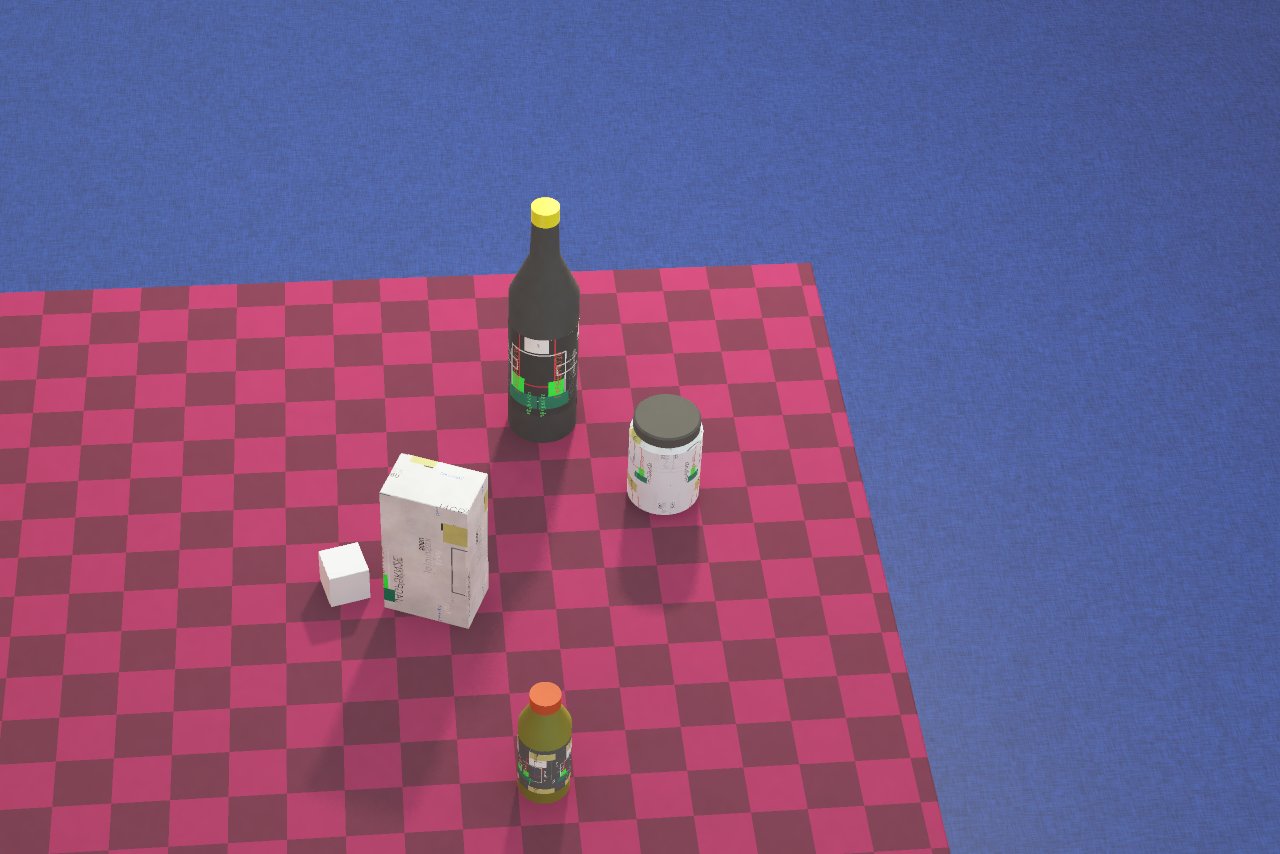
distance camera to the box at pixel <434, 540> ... 8.3 ft
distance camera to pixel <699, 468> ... 8.9 ft
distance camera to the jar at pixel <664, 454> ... 8.8 ft
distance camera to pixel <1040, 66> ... 15.2 ft
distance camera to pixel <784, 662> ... 8.5 ft
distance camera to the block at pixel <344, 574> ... 8.5 ft
